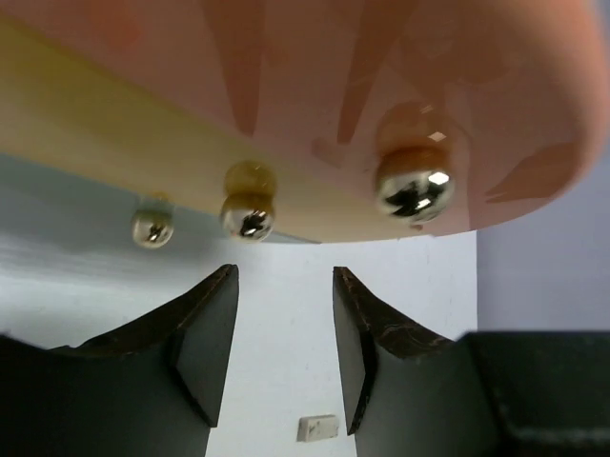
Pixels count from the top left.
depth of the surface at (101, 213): 24.4 centimetres
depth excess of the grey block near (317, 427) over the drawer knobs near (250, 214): 24.0 centimetres
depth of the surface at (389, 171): 10.7 centimetres
